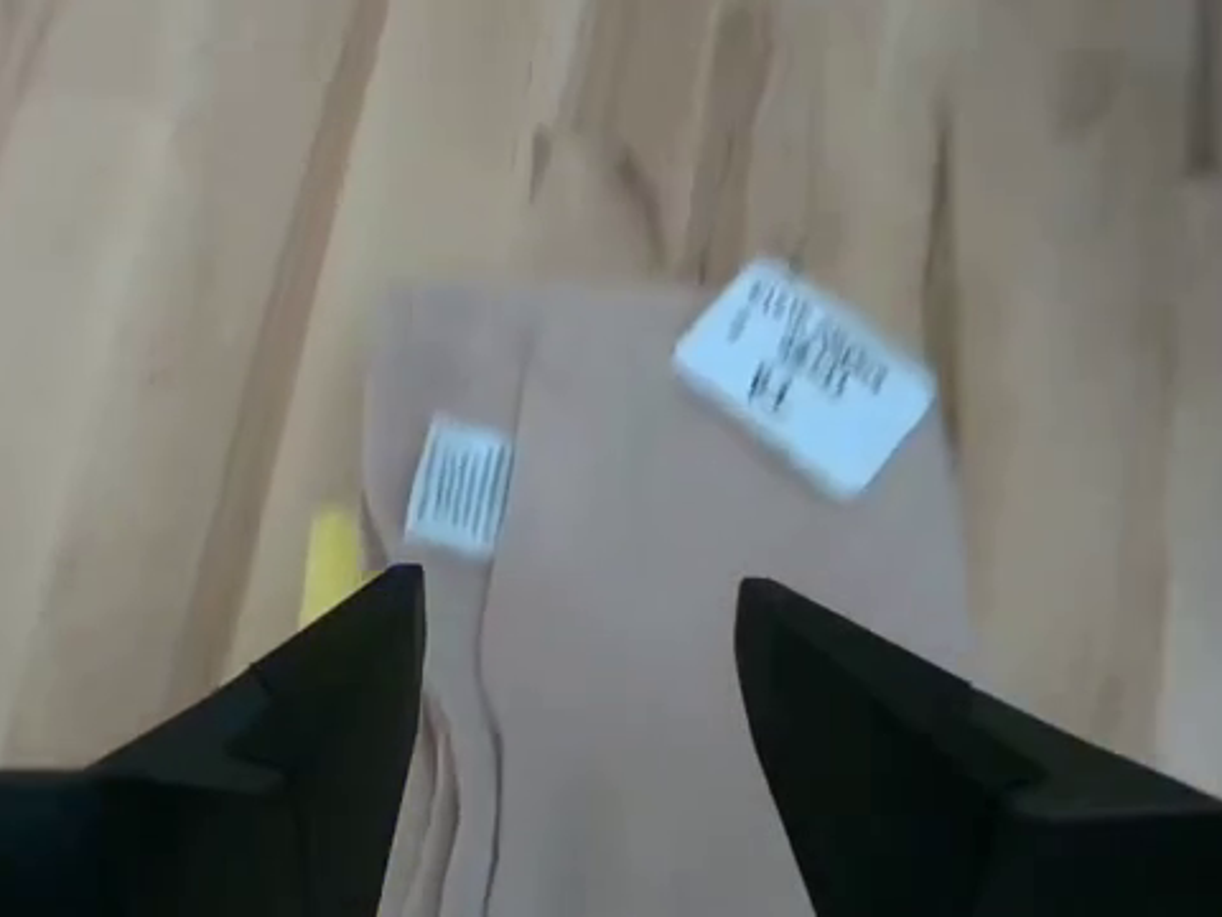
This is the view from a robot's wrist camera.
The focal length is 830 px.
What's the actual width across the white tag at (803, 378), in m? around 0.050 m
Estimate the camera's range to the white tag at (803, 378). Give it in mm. around 180 mm
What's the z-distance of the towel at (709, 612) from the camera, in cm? around 16.8 cm
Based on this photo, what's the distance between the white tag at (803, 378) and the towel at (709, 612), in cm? around 5.6 cm
